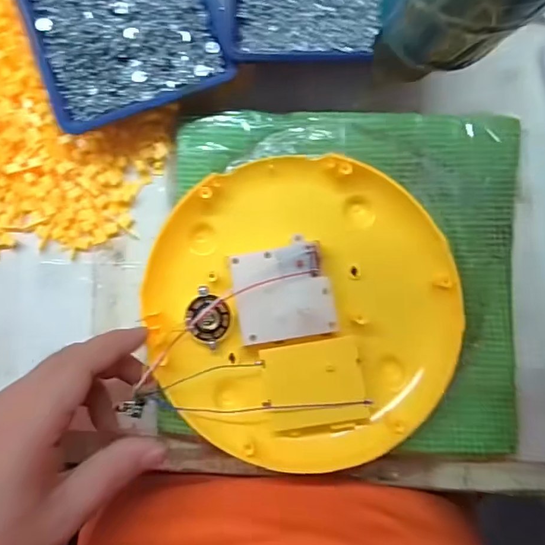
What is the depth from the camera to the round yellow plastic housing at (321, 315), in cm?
28.5
